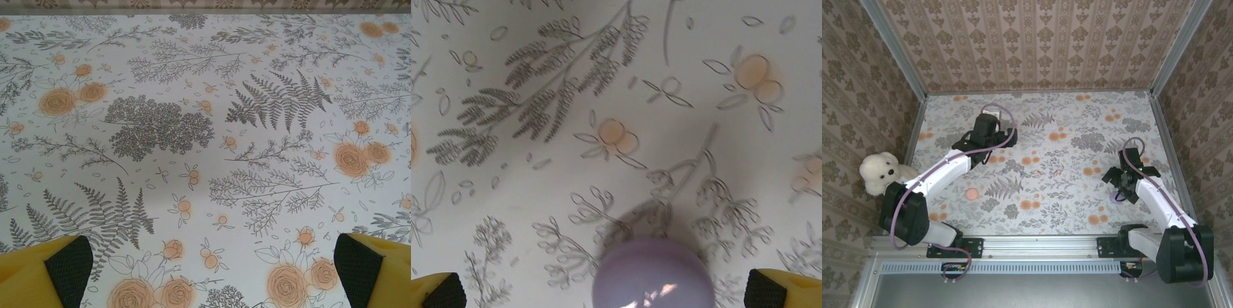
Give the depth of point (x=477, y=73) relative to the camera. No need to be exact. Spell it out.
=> thirteen centimetres
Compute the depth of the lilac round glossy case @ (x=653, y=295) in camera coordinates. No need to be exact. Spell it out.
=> twelve centimetres
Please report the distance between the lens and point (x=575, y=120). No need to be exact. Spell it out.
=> thirteen centimetres
